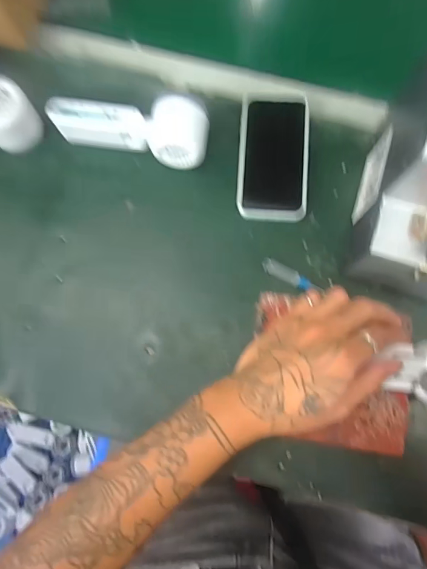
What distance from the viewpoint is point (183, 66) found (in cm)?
48.8

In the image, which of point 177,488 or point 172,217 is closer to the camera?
point 177,488

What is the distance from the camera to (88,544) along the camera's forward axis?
0.919 feet

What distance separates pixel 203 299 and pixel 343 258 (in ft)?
0.518

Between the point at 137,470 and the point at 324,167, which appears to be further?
the point at 324,167

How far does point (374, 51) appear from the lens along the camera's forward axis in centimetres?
64.8

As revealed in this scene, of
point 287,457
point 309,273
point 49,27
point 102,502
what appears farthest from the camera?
point 49,27

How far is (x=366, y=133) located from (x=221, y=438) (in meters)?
0.371

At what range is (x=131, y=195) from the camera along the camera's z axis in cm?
44.2

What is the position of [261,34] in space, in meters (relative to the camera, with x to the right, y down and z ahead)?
(0.081, -0.422, 0.682)

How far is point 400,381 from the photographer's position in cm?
33.7

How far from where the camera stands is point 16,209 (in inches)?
16.72

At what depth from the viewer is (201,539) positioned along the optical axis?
0.467 metres

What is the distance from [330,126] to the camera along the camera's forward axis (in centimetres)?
46.4

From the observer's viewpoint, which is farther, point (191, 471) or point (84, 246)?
point (84, 246)

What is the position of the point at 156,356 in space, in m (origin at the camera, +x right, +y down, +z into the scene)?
(-0.060, 0.076, 0.405)

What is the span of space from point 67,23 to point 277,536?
695 mm

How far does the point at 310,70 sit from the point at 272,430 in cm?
63.6

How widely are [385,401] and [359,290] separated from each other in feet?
0.399

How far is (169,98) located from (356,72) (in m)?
0.417

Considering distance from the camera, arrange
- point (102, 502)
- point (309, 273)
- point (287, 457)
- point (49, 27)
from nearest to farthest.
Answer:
point (102, 502)
point (287, 457)
point (309, 273)
point (49, 27)

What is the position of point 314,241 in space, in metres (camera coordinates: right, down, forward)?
(0.111, -0.046, 0.433)

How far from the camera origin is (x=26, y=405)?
378 mm
